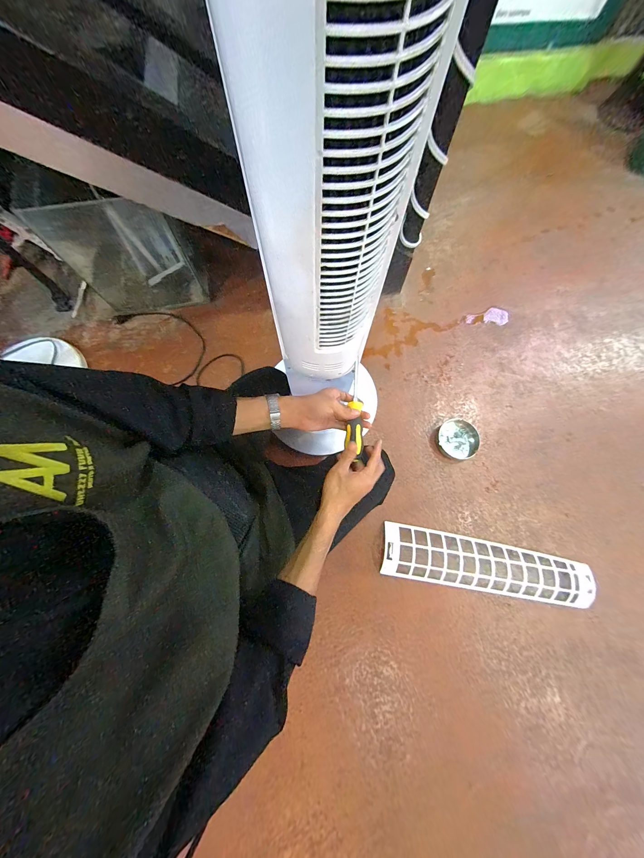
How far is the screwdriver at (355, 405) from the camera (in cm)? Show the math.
Edge pixels: (356, 360), (355, 469)
True span across the line of sight ≈ 19.8 cm
Span in the image = √((356 - 355)² + (469 - 360)²) = 109 px
Focal length ≈ 270 px
Depth = focal length · true span / span in the image = 270 · 19.8 / 109 = 49.0 cm
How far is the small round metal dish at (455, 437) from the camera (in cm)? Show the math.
Edge pixels: (435, 440), (479, 440)
True span across the line of sight ≈ 13.5 cm
Span in the image = 479 - 435 = 44 px
Depth = focal length · true span / span in the image = 270 · 13.5 / 44 = 82.8 cm
